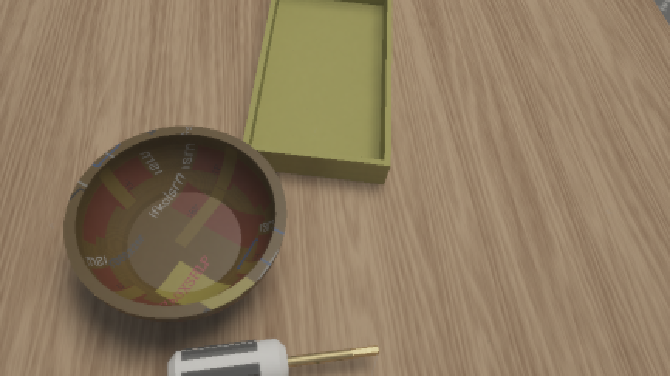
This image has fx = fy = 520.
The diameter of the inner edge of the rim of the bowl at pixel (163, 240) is 7.5 centimeters.
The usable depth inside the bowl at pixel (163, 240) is 2.4 centimeters.
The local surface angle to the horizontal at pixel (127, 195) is 48 deg.
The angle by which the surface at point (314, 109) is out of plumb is 90 deg.
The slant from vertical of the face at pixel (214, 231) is 90 deg.
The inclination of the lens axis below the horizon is 56 deg.
